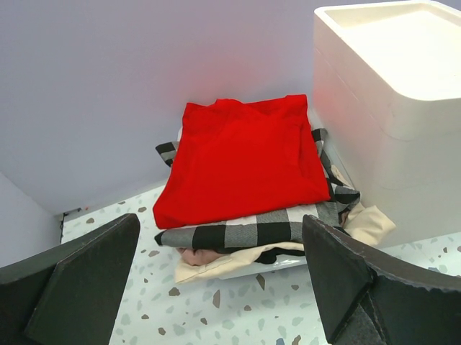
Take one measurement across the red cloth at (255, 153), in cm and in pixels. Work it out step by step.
Actual span ≈ 23.7 cm
Edge pixels: (171, 167), (314, 144)
Apparent span = √((314 - 171)² + (167 - 144)²) = 145 px
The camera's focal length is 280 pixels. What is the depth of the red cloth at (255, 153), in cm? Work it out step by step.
Distance from the camera = focal length · actual span / apparent span = 280 · 23.7 / 145 = 45.8 cm
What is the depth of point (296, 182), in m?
0.36
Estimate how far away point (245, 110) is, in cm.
55.8
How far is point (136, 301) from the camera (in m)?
0.46
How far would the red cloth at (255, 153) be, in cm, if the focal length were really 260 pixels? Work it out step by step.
Distance from the camera = focal length · actual span / apparent span = 260 · 23.7 / 145 = 42.5 cm
